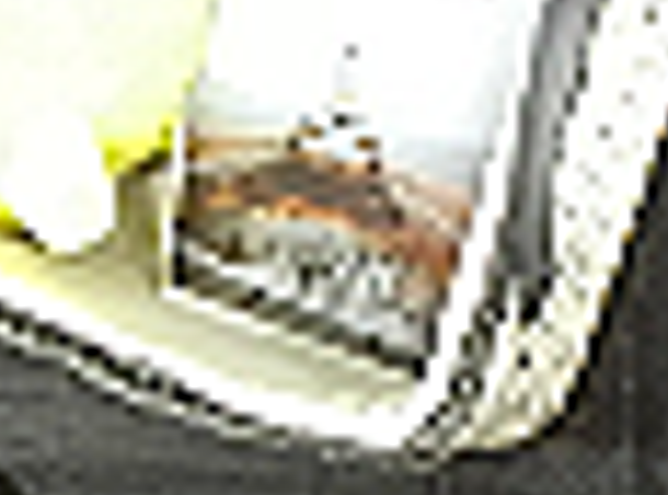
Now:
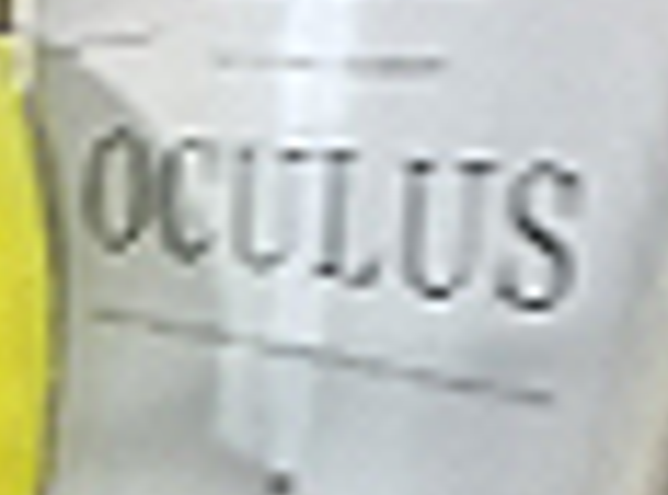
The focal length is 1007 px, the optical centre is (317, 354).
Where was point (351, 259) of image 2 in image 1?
out of view
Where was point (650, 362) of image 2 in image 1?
out of view
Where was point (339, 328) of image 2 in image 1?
out of view
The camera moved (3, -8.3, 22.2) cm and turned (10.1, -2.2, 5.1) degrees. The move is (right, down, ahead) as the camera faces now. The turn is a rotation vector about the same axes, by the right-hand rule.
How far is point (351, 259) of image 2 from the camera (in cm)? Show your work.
Match in image 1: out of view, so can't triangulate
Estimated depth ~ 20.2 cm
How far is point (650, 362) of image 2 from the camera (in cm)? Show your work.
Match in image 1: out of view, so can't triangulate
Estimated depth ~ 17.1 cm
